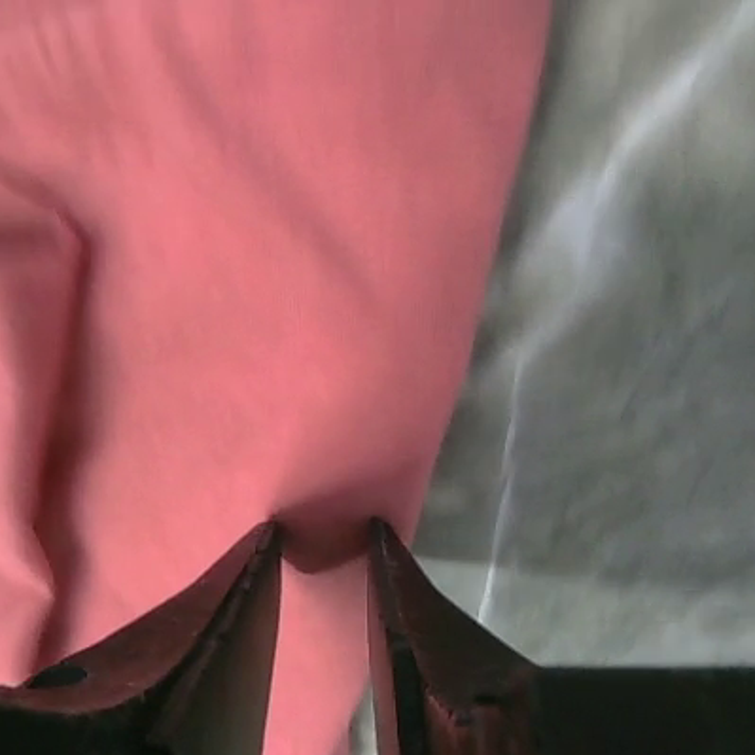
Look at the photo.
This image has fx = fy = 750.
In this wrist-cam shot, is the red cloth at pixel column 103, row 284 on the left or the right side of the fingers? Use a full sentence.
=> Compared with the jaws, the red cloth at pixel column 103, row 284 is off to the left.
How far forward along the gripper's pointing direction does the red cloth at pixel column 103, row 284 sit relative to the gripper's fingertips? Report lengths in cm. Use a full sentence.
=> Moving straight along its axis, the tool tip reaches the level of the red cloth at pixel column 103, row 284 after 3.0 cm.
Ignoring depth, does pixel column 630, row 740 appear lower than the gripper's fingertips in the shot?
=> Yes.
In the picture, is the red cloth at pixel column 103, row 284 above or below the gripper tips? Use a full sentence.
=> In the picture, the red cloth at pixel column 103, row 284 is above the gripper tips.
